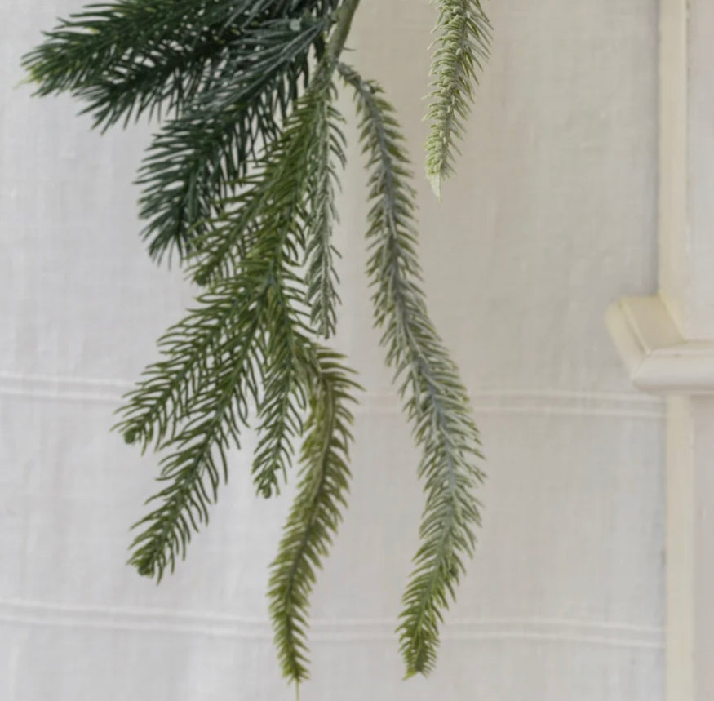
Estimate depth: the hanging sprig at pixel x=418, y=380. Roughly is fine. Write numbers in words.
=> sixty-one centimetres
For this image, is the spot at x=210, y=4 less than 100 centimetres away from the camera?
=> yes
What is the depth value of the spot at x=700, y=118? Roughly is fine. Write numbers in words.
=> seventy-five centimetres
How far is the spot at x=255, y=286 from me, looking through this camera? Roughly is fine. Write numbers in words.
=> fifty-eight centimetres
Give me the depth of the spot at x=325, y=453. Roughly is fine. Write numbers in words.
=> sixty-seven centimetres
